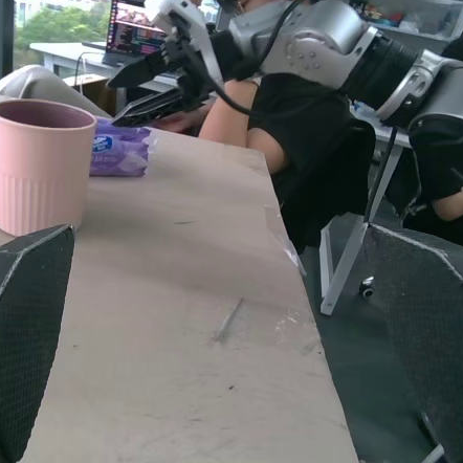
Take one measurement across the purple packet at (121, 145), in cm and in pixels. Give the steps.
True size ≈ 5.5 cm
Endpoints: (118, 175), (123, 127)
Size in pixels = sqrt((123 - 118)^2 + (175 - 127)^2) = 48 px
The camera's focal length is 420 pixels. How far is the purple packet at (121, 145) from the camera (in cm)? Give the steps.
Depth = focal length * true size / size in pixels = 420 * 5.5 / 48 = 48.1 cm
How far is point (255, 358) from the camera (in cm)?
26.8
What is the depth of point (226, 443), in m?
0.211
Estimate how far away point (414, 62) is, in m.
0.348
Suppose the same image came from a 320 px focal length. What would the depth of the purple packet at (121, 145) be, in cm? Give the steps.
Depth = focal length * true size / size in pixels = 320 * 5.5 / 48 = 36.7 cm
